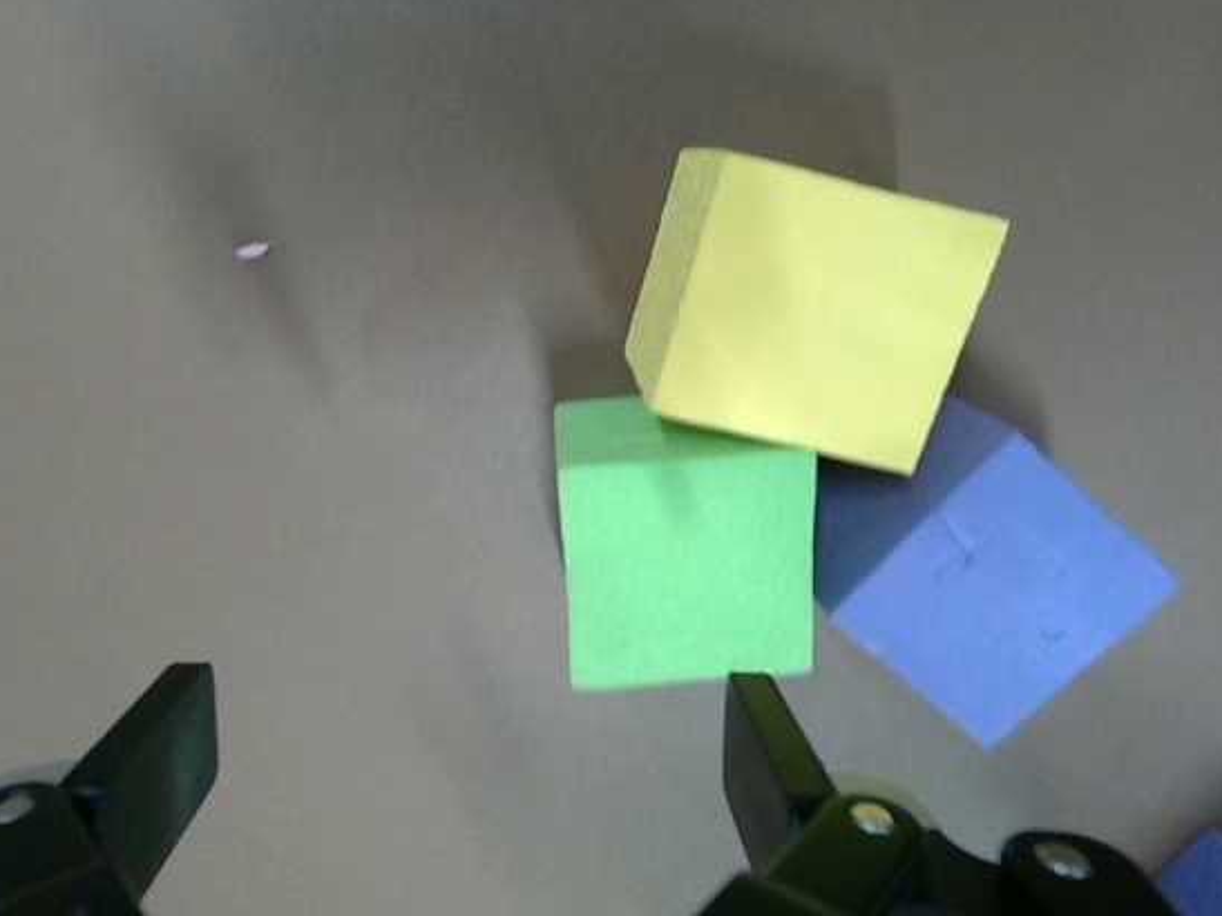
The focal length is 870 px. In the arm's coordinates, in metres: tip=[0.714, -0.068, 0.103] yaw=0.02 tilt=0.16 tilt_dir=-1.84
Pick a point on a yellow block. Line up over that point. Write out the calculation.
Yellow block: at (823, 302)
Spot straight below the gripper: (507, 509)
Error right in the image ≈ 0.076 m
Error up in the image ≈ 0.070 m
Image right, in the arm's axes = (cos(yaw), sin(yaw)) = (cos(0.02), sin(0.02)) = (1.000, 0.020)
Image up, in the arm's axes = (-sin(yaw), cos(yaw)) = (-0.020, 1.000)
Move = error right · image right + error up · image up = 0.076 · (1.000, 0.020) + 0.070 · (-0.020, 1.000) = (0.075, 0.072) m
Target = tip + move = (0.714, -0.068) + (0.075, 0.072) = (0.789, 0.004) m
Distance to move = √(0.075² + 0.072²) = 0.104 m
Lined up to begin with (within 0.02 m)? 0.104 ≥ 0.02, so no
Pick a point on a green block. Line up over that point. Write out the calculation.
Green block: at (684, 539)
Spot straight below the gripper: (507, 509)
Error right in the image ≈ 0.047 m
Error up in the image ≈ 0.013 m, after correcting for the viewing angle (in raw pixels, the point is below the landing spot)
Image right, in the arm's axes = (cos(yaw), sin(yaw)) = (cos(0.02), sin(0.02)) = (1.000, 0.020)
Image up, in the arm's axes = (-sin(yaw), cos(yaw)) = (-0.020, 1.000)
Move = error right · image right + error up · image up = 0.047 · (1.000, 0.020) + 0.013 · (-0.020, 1.000) = (0.047, 0.014) m
Target = tip + move = (0.714, -0.068) + (0.047, 0.014) = (0.761, -0.054) m
Distance to move = √(0.047² + 0.014²) = 0.049 m
Lined up to begin with (within 0.02 m)? 0.049 ≥ 0.02, so no
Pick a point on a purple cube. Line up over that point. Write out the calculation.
Purple cube: at (990, 570)
Spot straight below the gripper: (507, 509)
Error right in the image ≈ 0.121 m
Error up in the image ≈ 0.005 m, after correcting for the viewing angle (in raw pixels, the point is below the landing spot)
Image right, in the arm's axes = (cos(yaw), sin(yaw)) = (cos(0.02), sin(0.02)) = (1.000, 0.020)
Image up, in the arm's axes = (-sin(yaw), cos(yaw)) = (-0.020, 1.000)
Move = error right · image right + error up · image up = 0.121 · (1.000, 0.020) + 0.005 · (-0.020, 1.000) = (0.121, 0.007) m
Target = tip + move = (0.714, -0.068) + (0.121, 0.007) = (0.835, -0.061) m
Distance to move = √(0.121² + 0.007²) = 0.121 m
Lined up to begin with (within 0.02 m)? 0.121 ≥ 0.02, so no
